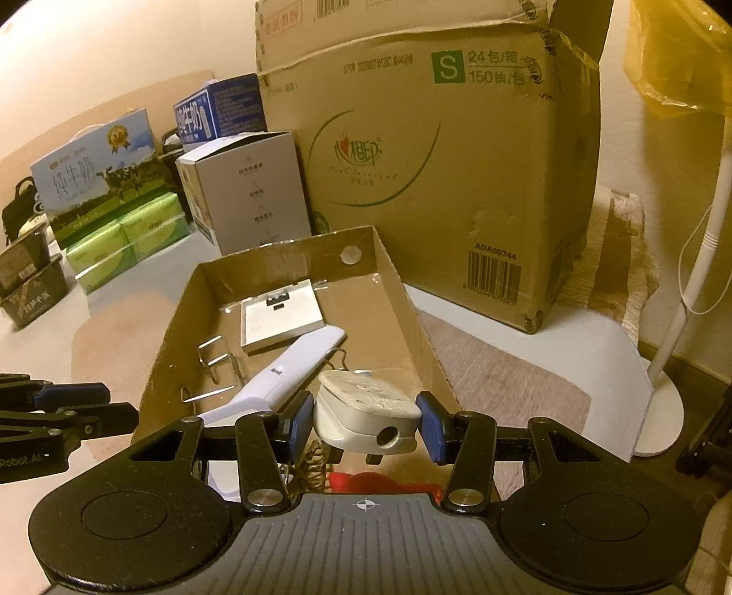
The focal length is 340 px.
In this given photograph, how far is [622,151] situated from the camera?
560 millimetres

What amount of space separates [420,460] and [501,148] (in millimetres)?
242

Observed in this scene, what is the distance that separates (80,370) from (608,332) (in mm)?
644

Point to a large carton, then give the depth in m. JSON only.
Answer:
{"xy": [434, 160], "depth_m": 0.278}

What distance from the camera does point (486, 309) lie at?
13.05 inches

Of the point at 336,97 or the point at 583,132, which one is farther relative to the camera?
the point at 336,97

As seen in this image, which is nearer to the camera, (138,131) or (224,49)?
(138,131)

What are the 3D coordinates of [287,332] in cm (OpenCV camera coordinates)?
(-7.7, 1.5, 33.2)

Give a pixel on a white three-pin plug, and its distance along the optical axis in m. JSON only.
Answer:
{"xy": [366, 416], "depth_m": 0.117}

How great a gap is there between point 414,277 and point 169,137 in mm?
1540

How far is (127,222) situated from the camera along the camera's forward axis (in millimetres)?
528

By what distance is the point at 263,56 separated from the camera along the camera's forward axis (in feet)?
1.159

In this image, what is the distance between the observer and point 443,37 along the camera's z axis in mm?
199

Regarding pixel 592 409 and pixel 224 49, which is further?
pixel 224 49

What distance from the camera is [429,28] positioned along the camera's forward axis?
0.656 ft

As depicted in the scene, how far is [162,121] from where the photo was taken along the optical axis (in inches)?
52.88

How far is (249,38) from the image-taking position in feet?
3.719

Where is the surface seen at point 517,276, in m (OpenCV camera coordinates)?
(0.137, -0.036, 0.286)

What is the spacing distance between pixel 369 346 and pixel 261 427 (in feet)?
0.781
